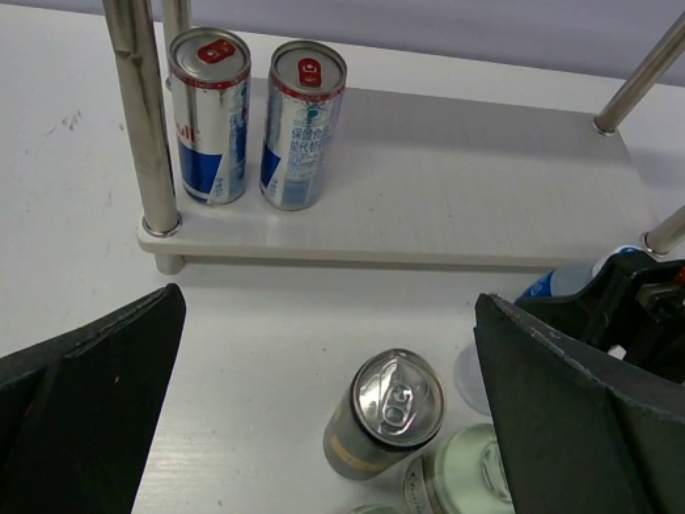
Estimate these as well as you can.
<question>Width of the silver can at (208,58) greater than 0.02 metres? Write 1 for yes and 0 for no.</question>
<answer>1</answer>
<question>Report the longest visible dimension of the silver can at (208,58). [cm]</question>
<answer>Measured end to end, the silver can at (208,58) is approximately 13.8 centimetres.</answer>
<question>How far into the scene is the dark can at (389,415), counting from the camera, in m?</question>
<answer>Measured from the camera, the dark can at (389,415) is 0.286 metres away.</answer>
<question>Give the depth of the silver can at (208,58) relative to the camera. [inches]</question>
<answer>Measured from the camera, the silver can at (208,58) is 13.2 inches away.</answer>
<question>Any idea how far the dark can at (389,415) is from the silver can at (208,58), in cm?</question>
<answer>The silver can at (208,58) lies at a distance from the dark can at (389,415) of about 25.0 centimetres.</answer>
